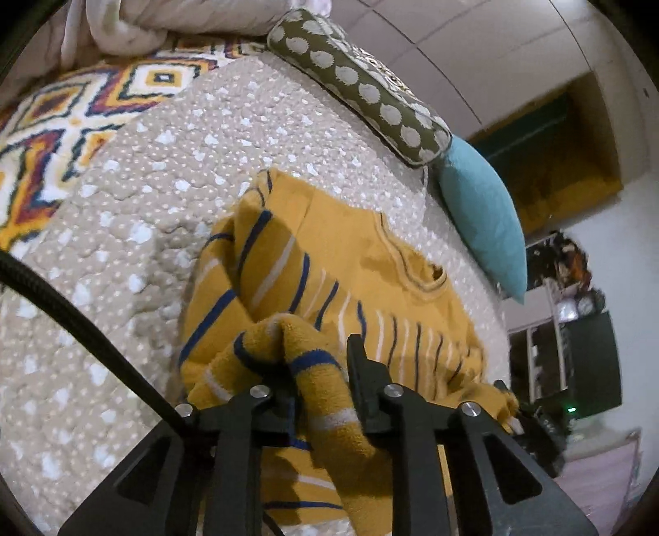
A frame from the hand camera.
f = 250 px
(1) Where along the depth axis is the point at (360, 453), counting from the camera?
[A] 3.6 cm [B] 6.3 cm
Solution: [B]
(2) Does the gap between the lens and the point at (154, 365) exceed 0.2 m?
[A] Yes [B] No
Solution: [B]
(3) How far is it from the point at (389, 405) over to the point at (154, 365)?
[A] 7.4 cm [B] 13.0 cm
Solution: [B]
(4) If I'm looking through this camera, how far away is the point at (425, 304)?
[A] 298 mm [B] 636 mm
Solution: [A]
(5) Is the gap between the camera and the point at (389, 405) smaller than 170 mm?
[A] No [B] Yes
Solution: [B]
